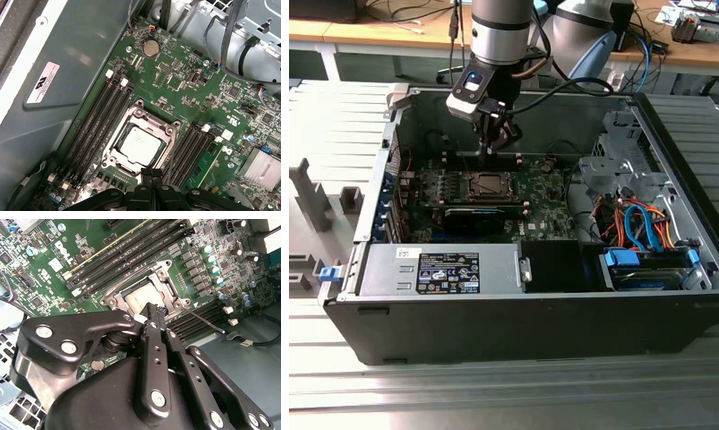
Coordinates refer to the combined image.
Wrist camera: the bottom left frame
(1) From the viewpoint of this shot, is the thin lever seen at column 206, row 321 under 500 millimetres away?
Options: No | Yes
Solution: Yes
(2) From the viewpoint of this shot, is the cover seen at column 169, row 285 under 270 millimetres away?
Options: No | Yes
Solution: Yes
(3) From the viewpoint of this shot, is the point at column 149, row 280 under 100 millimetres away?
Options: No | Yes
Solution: No
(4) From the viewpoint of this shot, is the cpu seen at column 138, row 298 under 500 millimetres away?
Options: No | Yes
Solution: Yes
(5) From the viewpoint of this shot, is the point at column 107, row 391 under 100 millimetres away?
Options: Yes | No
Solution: Yes
